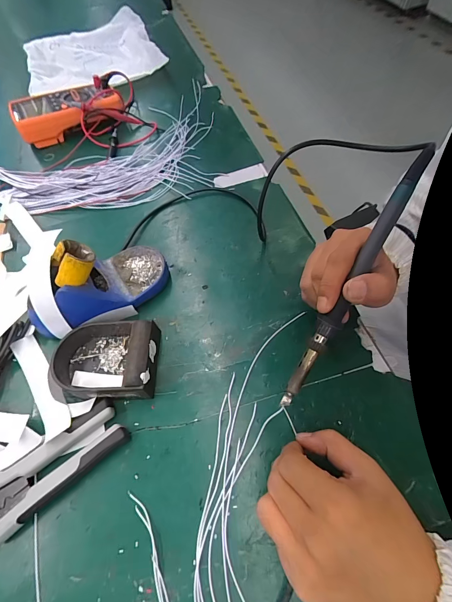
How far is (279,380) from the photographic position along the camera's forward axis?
1.021 ft

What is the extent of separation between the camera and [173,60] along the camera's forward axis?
64.7cm

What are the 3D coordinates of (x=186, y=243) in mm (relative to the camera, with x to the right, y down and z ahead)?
(-53, -78, 416)

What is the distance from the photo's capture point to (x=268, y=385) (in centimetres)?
31.0

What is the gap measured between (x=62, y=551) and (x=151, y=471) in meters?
0.089

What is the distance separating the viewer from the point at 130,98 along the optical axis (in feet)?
2.004

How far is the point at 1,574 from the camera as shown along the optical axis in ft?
0.813

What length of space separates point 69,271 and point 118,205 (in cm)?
19.6

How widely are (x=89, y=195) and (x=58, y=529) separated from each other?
413 millimetres

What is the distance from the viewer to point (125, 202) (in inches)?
18.27

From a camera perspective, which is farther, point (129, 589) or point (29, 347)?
point (29, 347)

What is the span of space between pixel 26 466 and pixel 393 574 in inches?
11.47

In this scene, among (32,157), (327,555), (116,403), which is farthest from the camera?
(32,157)

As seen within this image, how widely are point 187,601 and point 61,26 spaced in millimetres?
1480

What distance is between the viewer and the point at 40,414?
12.15 inches

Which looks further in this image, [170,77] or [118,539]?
[170,77]

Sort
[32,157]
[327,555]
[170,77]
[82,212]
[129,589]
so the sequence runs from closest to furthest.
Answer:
[327,555]
[129,589]
[82,212]
[32,157]
[170,77]

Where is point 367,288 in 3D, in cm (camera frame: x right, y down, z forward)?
(11.3, -1.0, 24.5)

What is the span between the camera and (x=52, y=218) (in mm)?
457

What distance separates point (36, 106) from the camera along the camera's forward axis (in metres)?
0.509

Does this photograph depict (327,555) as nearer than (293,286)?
Yes

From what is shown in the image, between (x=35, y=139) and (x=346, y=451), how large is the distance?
0.647m

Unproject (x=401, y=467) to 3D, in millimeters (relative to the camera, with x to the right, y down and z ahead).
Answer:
(149, 142, 261)
